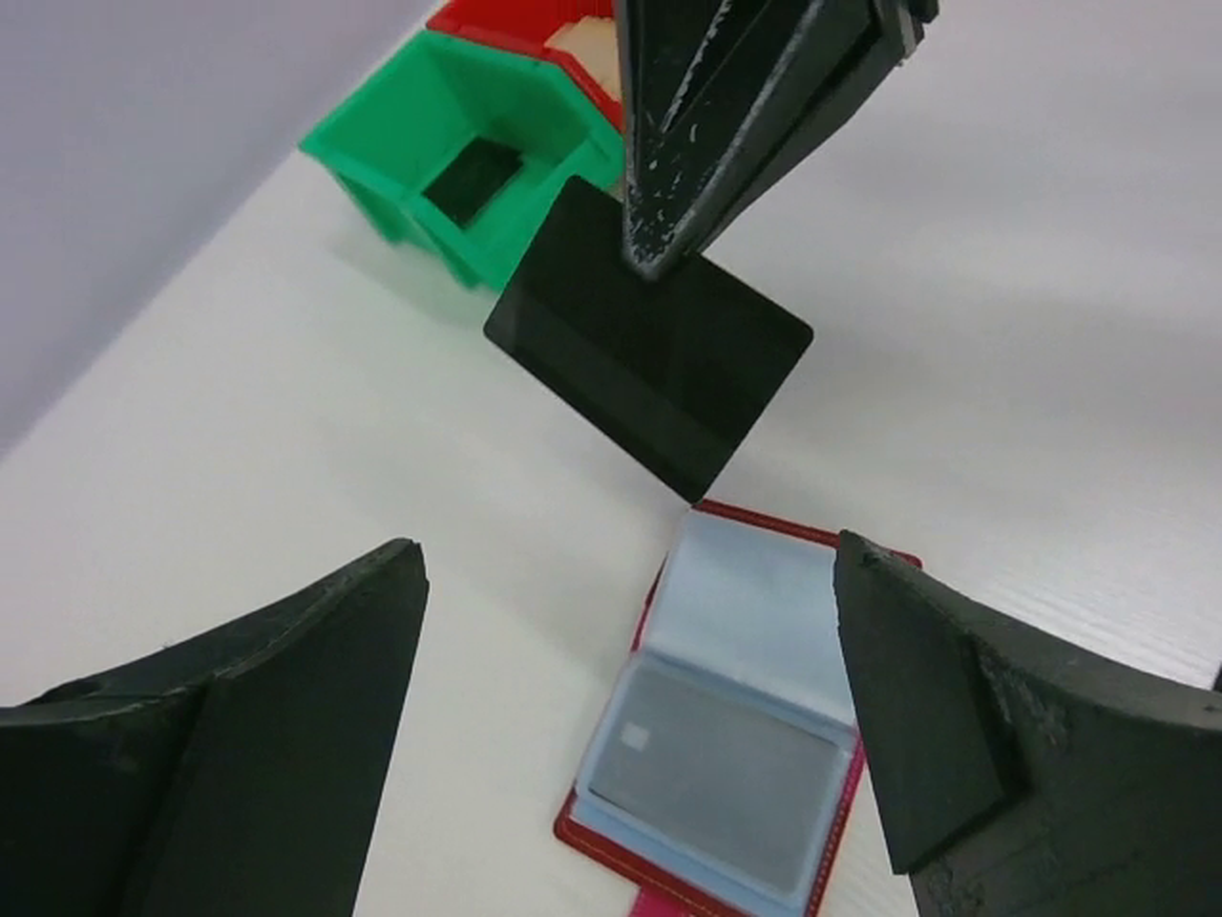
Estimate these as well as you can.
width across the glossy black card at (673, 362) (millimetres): 50
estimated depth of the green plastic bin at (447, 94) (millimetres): 527
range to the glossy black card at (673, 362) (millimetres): 193
